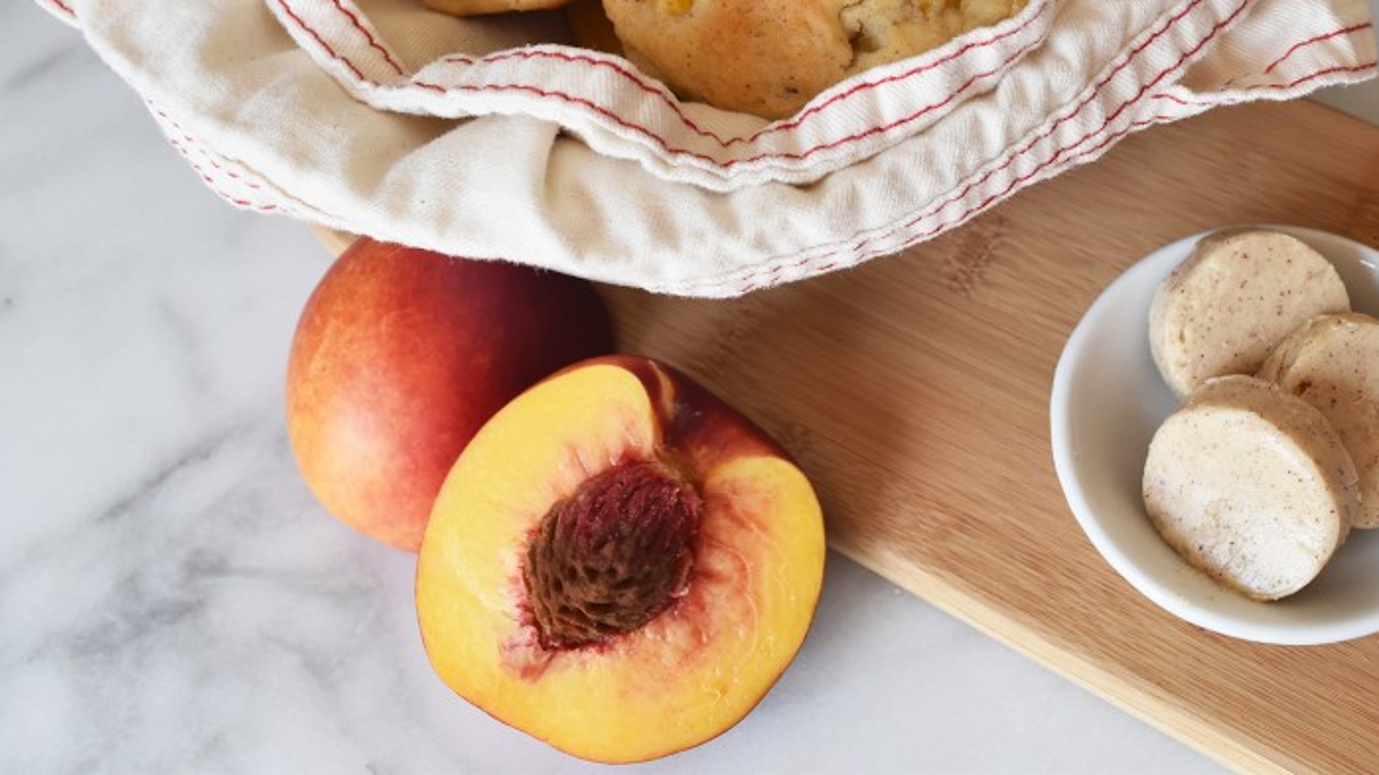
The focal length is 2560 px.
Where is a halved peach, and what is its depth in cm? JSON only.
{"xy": [618, 561], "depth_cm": 44.8}
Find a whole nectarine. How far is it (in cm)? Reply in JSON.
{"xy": [417, 371], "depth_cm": 48.5}
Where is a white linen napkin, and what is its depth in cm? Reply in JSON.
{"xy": [612, 144], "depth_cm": 44.8}
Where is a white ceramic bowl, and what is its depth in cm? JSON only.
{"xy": [1368, 559], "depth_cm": 45.8}
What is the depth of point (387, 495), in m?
0.49
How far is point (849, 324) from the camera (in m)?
0.50
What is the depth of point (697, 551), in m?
0.46
